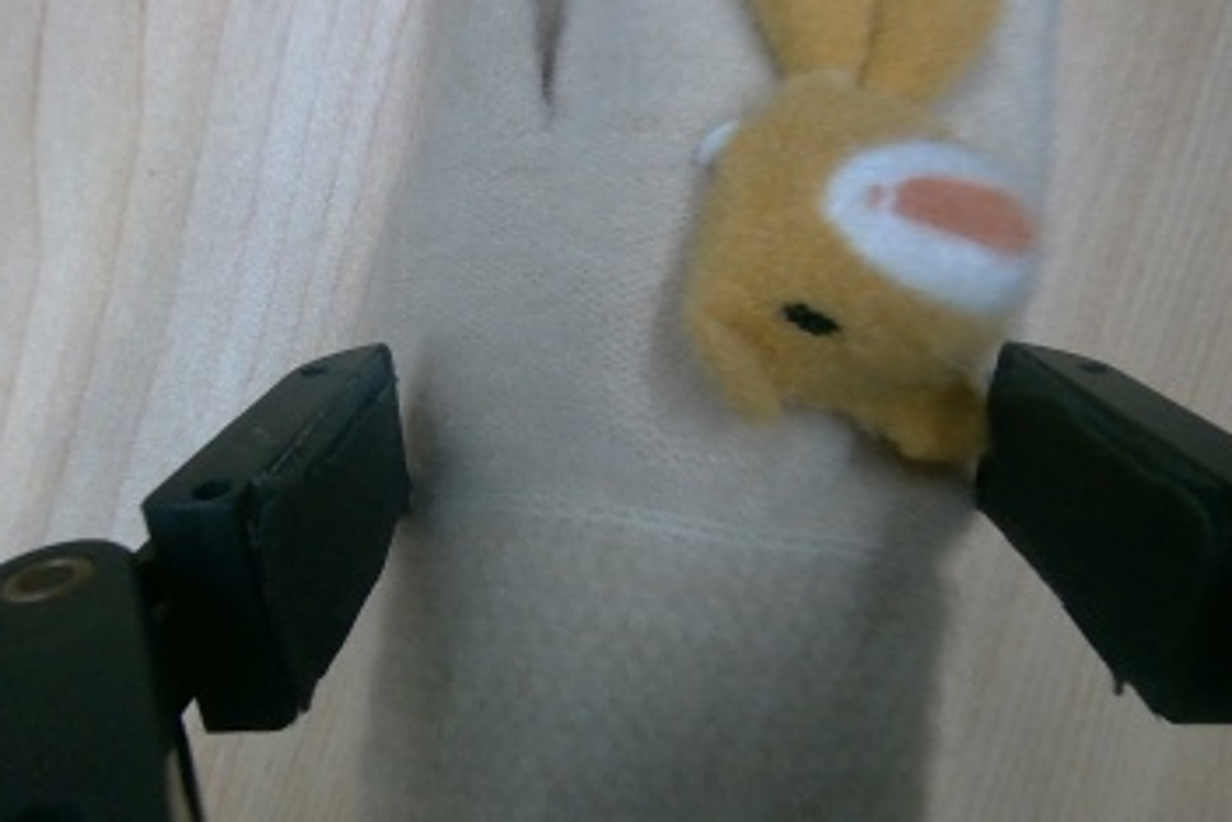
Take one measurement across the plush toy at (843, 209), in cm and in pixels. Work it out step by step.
Real size ≈ 3.2 cm
Opposite edges: (713, 195), (1030, 229)
Size in pixels = √((1030 − 713)² + (229 − 195)²) = 319 px
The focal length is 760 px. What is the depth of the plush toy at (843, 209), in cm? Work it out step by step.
Depth = focal length × real size / size in pixels = 760 × 3.2 / 319 = 7.6 cm
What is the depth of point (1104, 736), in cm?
13.4
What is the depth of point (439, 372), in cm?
9.3
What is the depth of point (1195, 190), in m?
0.138
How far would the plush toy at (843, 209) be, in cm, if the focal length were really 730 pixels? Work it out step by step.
Depth = focal length × real size / size in pixels = 730 × 3.2 / 319 = 7.3 cm
